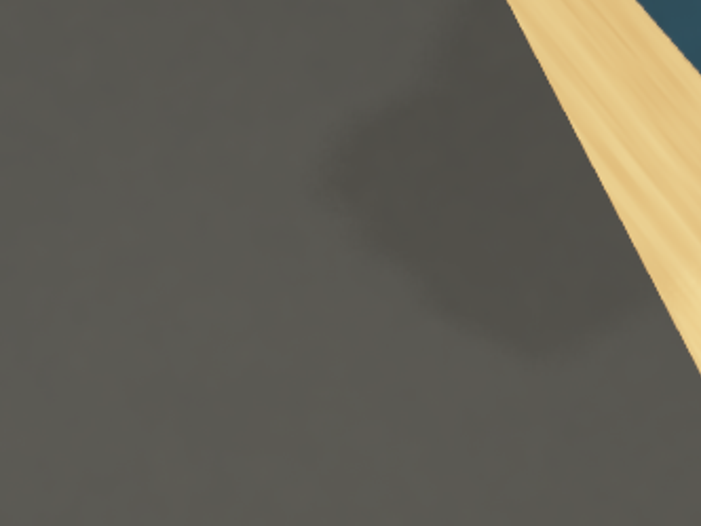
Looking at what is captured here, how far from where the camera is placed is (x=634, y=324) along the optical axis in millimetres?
559

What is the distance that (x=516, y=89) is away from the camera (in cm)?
62.2

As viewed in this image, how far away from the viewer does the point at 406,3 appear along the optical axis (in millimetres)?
651

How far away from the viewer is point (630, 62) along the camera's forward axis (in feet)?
2.065

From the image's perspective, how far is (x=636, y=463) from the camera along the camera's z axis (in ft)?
1.737
